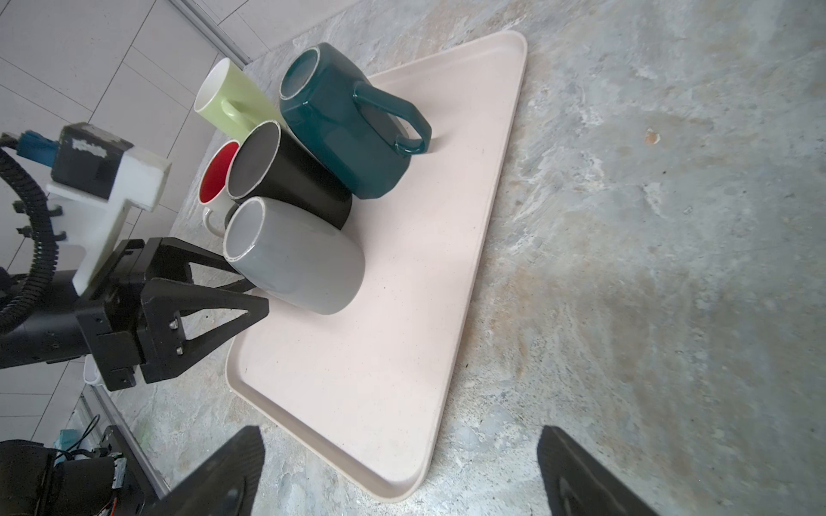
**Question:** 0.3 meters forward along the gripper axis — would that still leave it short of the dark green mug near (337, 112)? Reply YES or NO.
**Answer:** NO.

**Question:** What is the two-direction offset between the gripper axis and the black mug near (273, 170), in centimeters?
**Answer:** Left 11.5 centimeters, up 4.9 centimeters.

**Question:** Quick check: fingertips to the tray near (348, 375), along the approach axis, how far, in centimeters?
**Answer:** 13.4 centimeters.

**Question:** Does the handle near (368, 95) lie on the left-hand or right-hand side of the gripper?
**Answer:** Left.

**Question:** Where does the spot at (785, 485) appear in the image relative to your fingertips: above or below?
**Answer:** Below.

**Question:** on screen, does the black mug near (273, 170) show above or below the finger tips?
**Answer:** Above.

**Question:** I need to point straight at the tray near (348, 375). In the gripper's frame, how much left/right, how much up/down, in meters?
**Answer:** Left 0.048 meters, down 0.106 meters.

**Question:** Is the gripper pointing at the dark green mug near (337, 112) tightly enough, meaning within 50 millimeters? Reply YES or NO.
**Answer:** NO.

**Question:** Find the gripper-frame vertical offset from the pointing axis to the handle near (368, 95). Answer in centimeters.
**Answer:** Up 10.3 centimeters.

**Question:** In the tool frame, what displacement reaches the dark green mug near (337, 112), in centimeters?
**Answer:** Left 5.4 centimeters, up 9.2 centimeters, forward 20.5 centimeters.

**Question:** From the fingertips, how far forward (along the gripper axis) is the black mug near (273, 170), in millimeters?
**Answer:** 205 millimeters.

